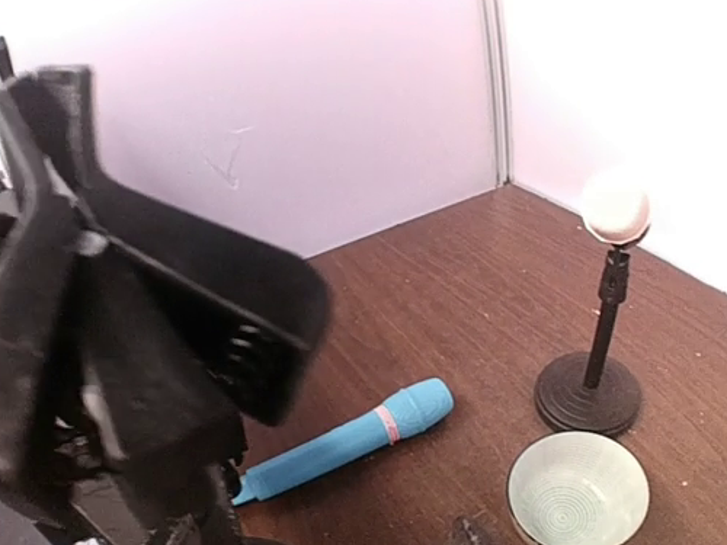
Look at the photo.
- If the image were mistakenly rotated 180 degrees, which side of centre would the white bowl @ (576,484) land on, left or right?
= left
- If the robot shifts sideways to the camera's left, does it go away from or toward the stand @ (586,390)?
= away from
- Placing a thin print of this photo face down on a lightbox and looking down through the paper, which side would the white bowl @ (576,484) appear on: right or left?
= left
